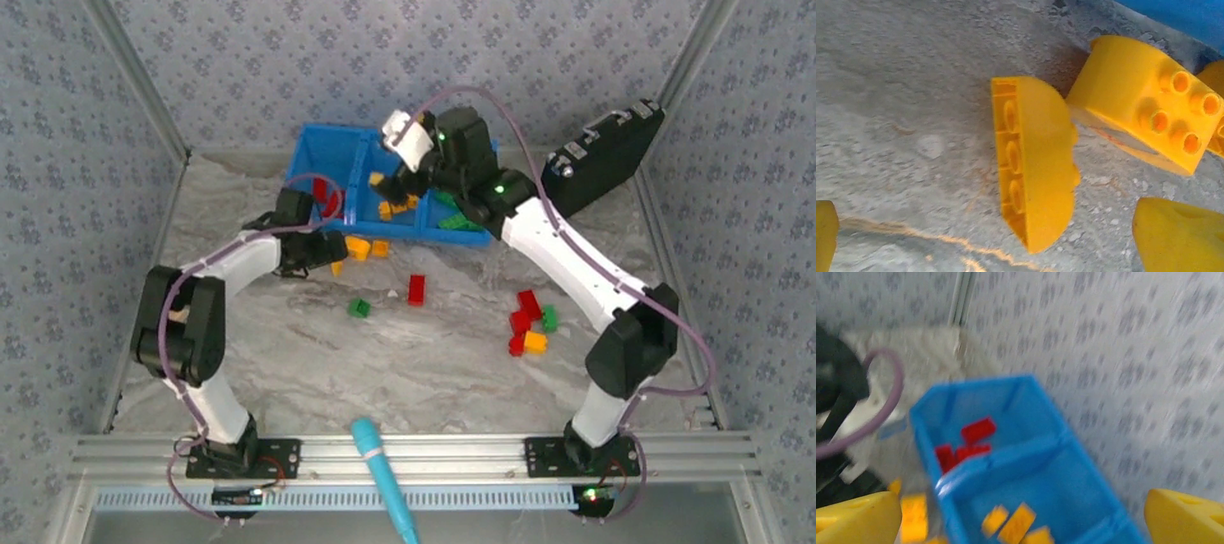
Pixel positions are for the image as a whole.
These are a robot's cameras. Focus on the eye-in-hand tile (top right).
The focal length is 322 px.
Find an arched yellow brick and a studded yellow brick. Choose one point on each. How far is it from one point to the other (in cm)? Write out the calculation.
Arched yellow brick: at (1036, 162), depth: about 11.2 cm
Studded yellow brick: at (1146, 105), depth: about 11.4 cm
Difference in the image plane: about 4.5 cm
Depth difference = 11.4 - 11.2 = 0.2 cm
Distance = sqrt(difference in the image plane^2 + depth difference^2) = sqrt(4.5^2 + 0.2^2) = 4.5 cm
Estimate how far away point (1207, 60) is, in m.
0.166
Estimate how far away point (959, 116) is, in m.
0.137
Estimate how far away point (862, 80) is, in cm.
12.7
